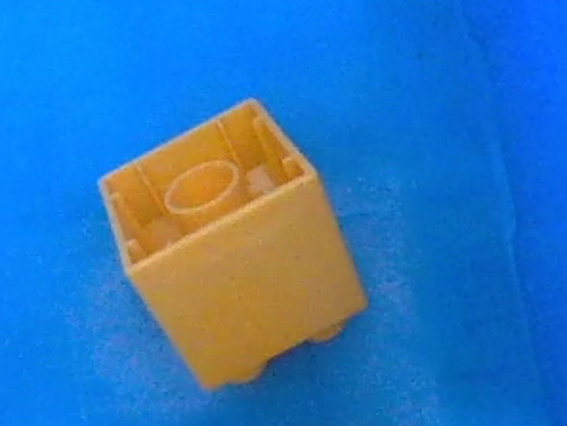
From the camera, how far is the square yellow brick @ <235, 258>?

11.3 centimetres

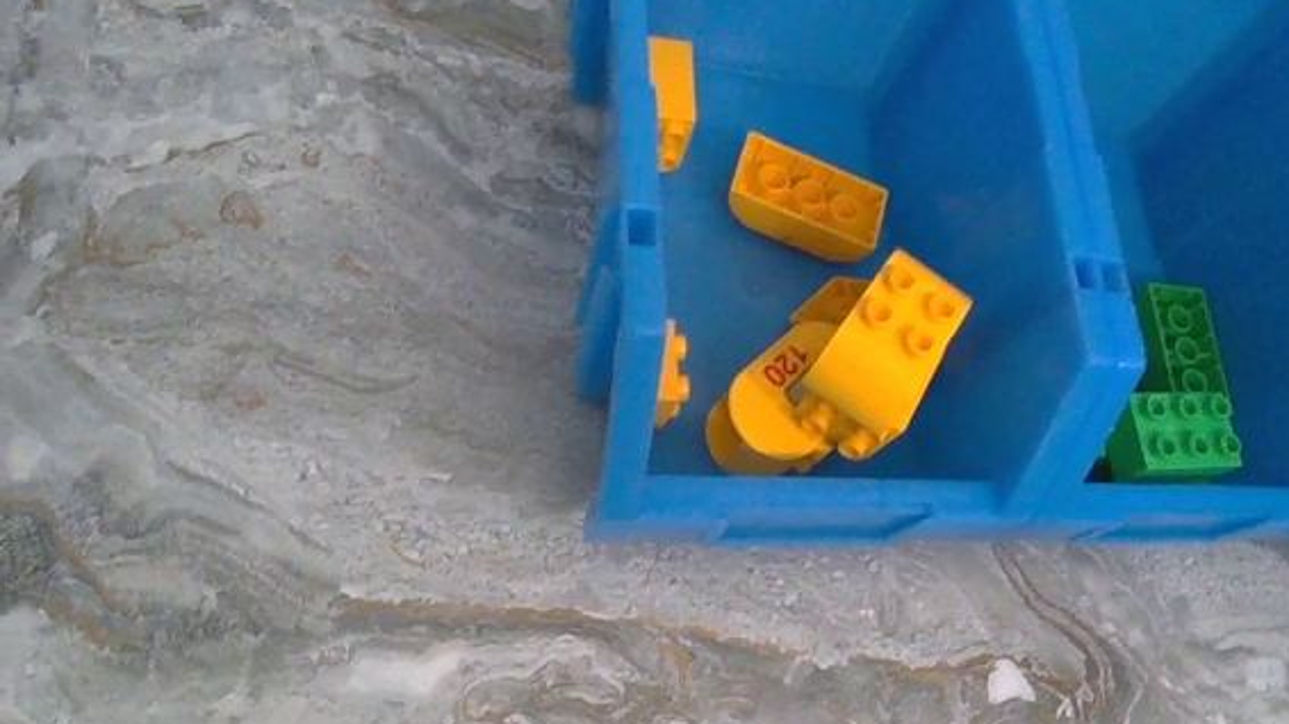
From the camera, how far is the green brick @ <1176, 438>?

34.8 centimetres

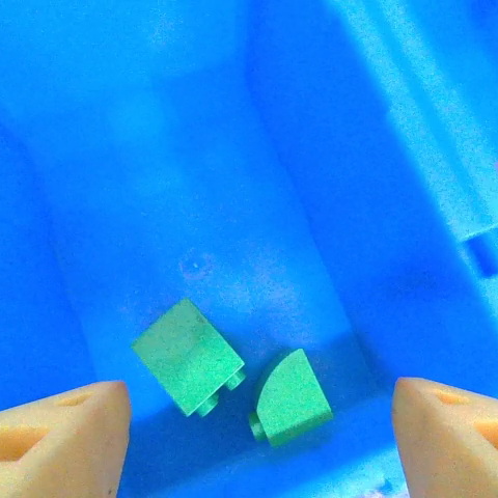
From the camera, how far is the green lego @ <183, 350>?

16.9 centimetres

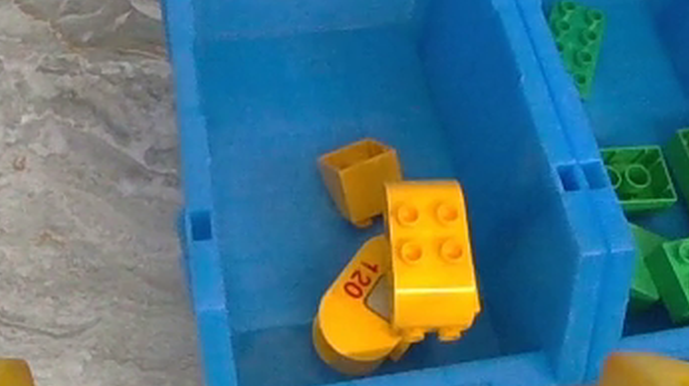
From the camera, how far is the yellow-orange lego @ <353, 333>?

34.1 centimetres

